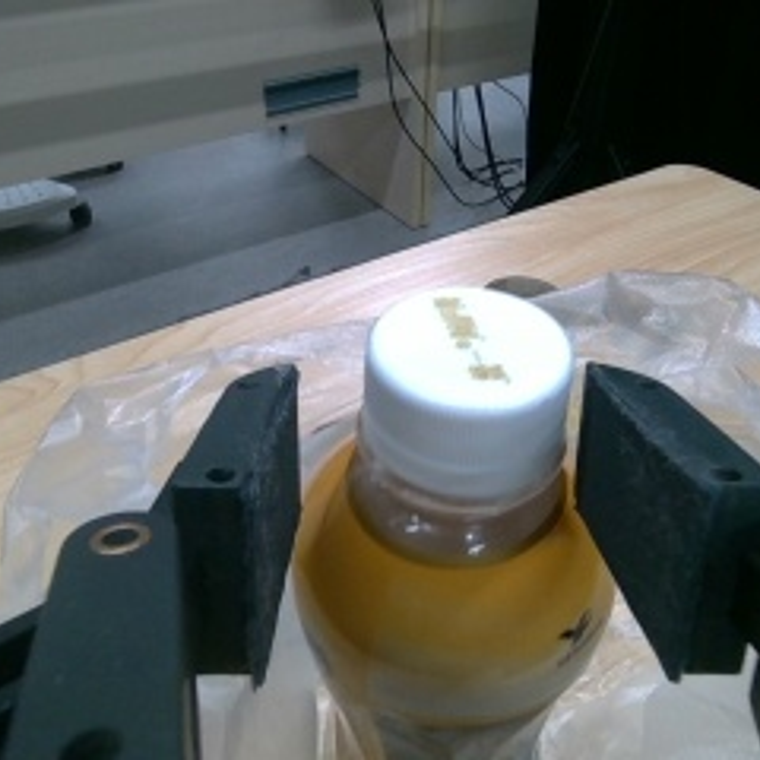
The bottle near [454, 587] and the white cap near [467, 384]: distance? 1.1in
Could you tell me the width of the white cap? It's about 0.9in across.
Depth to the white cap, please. 3.0in.
